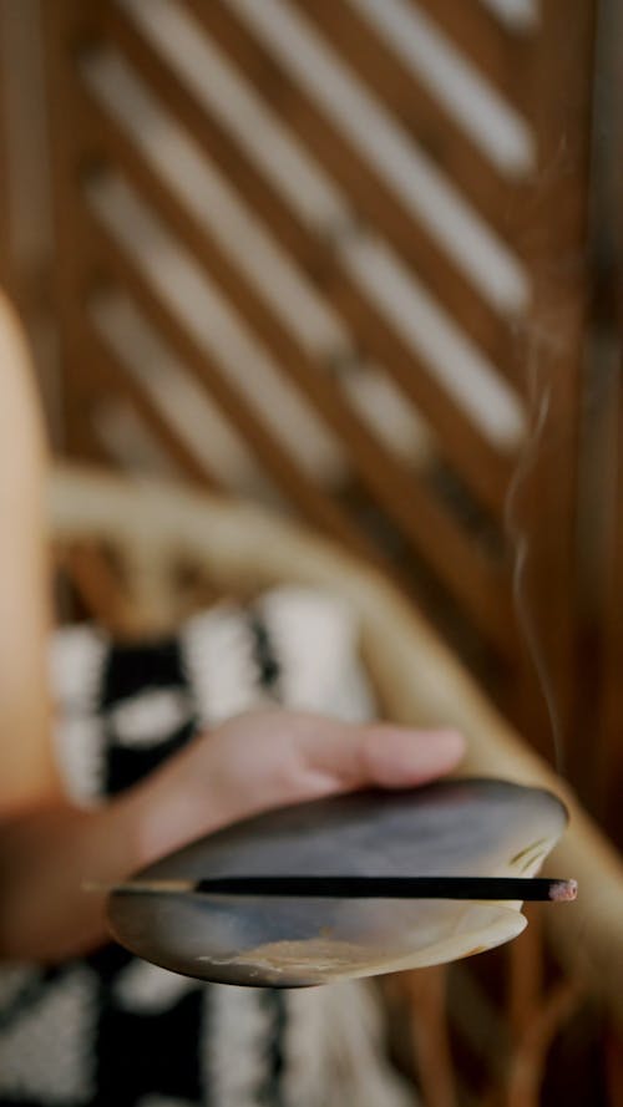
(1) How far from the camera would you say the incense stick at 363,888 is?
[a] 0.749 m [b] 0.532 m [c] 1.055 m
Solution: [b] 0.532 m
